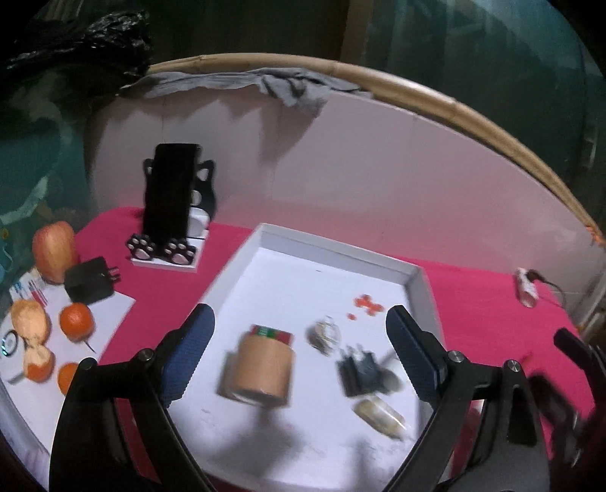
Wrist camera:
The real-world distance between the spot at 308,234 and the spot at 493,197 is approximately 15in.
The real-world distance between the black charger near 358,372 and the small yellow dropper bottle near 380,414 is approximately 2in.
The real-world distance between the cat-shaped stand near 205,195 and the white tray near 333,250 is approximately 8in.
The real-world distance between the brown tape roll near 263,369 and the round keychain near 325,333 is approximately 4in.
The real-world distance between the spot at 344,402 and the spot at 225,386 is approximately 4in.
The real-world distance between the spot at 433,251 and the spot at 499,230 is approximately 7in.
